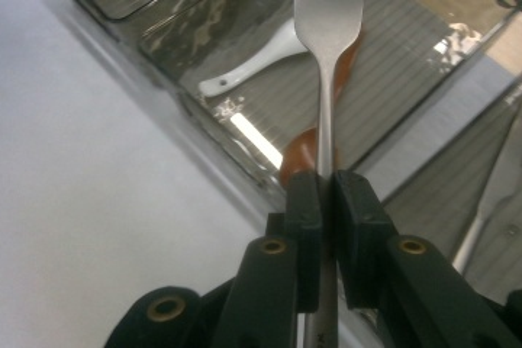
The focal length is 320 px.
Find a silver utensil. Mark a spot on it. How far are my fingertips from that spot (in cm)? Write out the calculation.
Where the fingertips would meet: pixel (321, 192), depth ≈ 11.2 cm
Silver utensil: pixel (500, 186), depth ≈ 24.4 cm
Forward = object depth - fingertip depth = 24.4 - 11.2 = 13.2 cm
Right of the fingertips ≈ 15.0 cm
Down from the fingertips ≈ 0.3 cm
Distance = √(forward² + right² + down²) = √(13.2² + 15.0² + 0.3²) = 20.0 cm
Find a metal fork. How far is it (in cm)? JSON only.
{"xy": [328, 18], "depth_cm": 12.8}
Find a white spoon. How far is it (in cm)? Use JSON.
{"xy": [283, 47], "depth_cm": 27.1}
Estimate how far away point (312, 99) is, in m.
0.270
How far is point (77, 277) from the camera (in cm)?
22.0
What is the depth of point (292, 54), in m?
0.274
